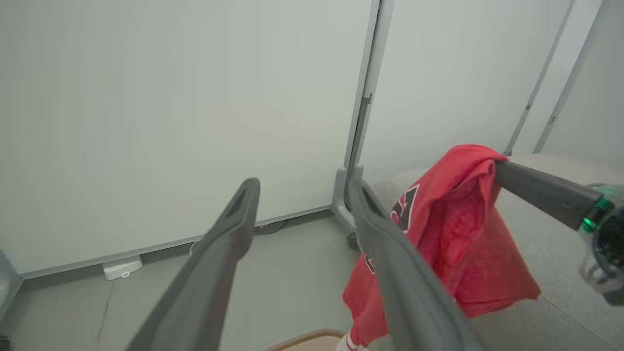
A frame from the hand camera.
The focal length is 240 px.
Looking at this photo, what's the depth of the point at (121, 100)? approx. 48.9 centimetres
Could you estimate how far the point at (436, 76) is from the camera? approx. 86.3 centimetres
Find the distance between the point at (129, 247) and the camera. approx. 63.4 centimetres
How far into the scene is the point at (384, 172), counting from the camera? approx. 98.6 centimetres
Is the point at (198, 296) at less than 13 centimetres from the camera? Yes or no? yes
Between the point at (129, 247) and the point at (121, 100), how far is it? approx. 39.9 centimetres
